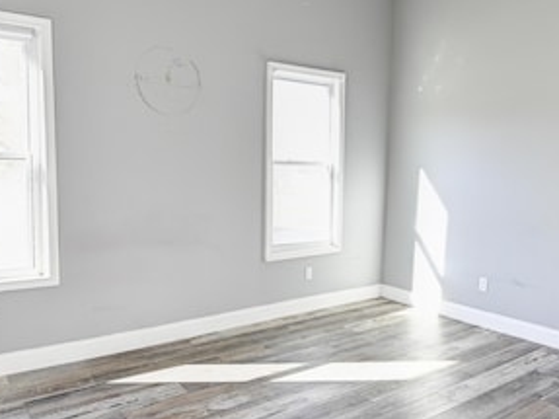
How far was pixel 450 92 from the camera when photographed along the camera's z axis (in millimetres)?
4566

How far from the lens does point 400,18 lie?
4.99 meters

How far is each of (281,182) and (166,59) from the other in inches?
57.0

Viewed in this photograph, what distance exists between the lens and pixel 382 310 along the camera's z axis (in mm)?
4778

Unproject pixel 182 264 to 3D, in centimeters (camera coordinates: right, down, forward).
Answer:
(-75, 43, 388)

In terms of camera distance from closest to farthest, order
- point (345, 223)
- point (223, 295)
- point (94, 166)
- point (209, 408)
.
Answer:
point (209, 408) → point (94, 166) → point (223, 295) → point (345, 223)

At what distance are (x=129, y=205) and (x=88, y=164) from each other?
0.40m

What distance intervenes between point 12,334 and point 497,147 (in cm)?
392

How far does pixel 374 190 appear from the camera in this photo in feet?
16.8

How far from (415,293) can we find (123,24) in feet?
11.5

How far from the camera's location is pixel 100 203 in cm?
347

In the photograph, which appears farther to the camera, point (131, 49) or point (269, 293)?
point (269, 293)

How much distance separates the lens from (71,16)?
3.29 m

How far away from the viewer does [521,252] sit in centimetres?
409

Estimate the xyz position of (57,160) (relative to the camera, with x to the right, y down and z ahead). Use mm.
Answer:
(-1441, -312, 3276)

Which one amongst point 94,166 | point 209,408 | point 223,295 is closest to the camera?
point 209,408

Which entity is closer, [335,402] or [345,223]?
[335,402]

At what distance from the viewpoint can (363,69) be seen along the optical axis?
4.89 meters

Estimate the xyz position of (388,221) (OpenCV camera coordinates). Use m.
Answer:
(1.13, 0.13, 5.19)

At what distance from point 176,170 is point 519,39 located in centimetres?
292

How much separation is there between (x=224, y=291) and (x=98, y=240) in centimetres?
114

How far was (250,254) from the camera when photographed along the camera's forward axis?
427 cm

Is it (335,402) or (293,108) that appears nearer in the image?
(335,402)
